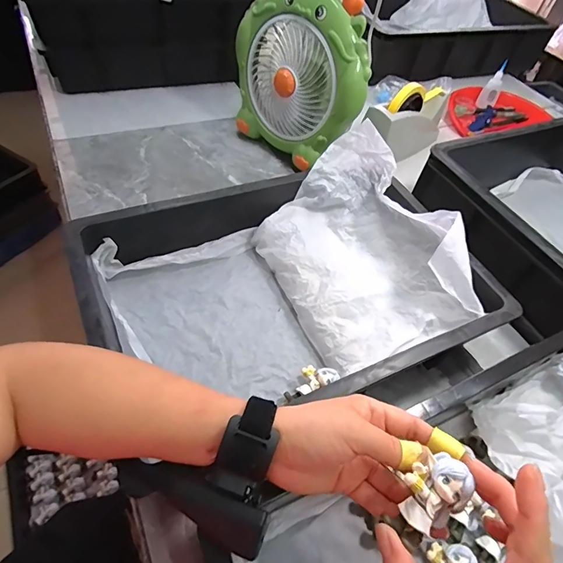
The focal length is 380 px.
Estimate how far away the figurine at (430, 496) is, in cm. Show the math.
Edge pixels: (449, 454), (411, 528)
True span ≈ 5.5 cm
Apparent span = sqrt((449 - 411)^2 + (528 - 454)^2) = 83 px
Distance from the camera = focal length * true span / apparent span = 380 * 5.5 / 83 = 25.2 cm
